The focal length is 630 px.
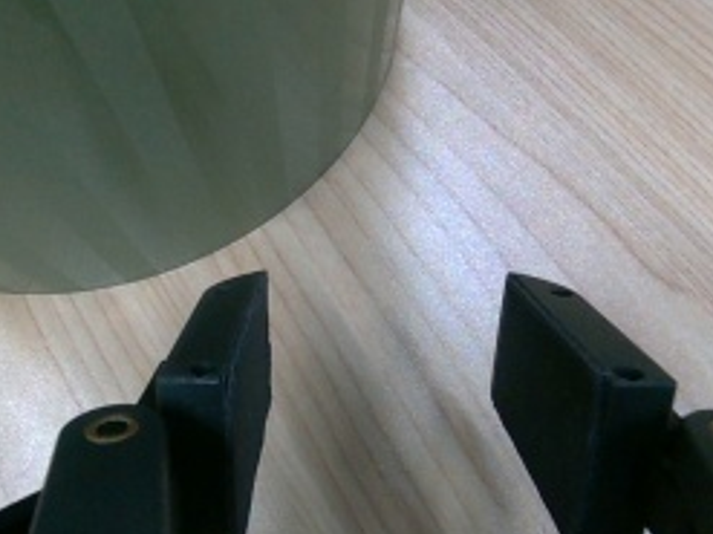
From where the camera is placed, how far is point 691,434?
0.221 feet

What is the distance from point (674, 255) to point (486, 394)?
0.052 meters

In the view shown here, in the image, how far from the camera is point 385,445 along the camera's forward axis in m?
0.123

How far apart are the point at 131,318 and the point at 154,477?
3.25 inches

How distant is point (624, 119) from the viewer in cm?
15.5

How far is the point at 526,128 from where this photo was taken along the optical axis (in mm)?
154

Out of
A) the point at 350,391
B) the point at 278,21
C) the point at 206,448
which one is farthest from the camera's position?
the point at 350,391

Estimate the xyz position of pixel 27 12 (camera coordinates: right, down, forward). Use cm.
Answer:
(-3.4, -2.6, 6.4)

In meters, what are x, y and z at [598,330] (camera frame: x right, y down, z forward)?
(0.031, 0.008, 0.082)

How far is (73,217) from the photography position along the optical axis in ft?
0.370

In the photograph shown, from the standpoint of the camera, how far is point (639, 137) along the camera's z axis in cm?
15.3

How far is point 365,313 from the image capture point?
0.135m

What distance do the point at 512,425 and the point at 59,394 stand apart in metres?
0.092

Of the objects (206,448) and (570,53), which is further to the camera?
(570,53)

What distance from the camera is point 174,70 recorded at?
81 millimetres

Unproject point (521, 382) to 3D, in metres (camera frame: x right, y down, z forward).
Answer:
(0.024, 0.017, 0.093)

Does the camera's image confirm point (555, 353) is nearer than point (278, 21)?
Yes

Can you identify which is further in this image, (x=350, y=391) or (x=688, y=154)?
(x=688, y=154)

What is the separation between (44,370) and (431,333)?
0.273 ft

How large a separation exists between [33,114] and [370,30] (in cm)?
7.7

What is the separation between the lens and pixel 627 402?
0.234ft

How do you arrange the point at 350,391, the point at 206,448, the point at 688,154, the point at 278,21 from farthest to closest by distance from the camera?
the point at 688,154 > the point at 350,391 > the point at 278,21 > the point at 206,448

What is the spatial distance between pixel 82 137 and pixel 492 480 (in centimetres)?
9.3
